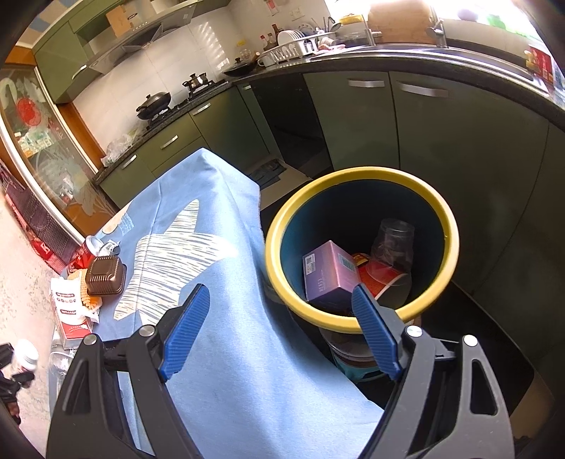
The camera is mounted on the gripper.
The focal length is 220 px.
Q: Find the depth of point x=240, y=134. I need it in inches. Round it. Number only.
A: 61
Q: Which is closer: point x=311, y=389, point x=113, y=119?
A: point x=311, y=389
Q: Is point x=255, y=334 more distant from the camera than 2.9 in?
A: yes
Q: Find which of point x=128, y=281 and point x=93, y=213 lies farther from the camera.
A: point x=93, y=213
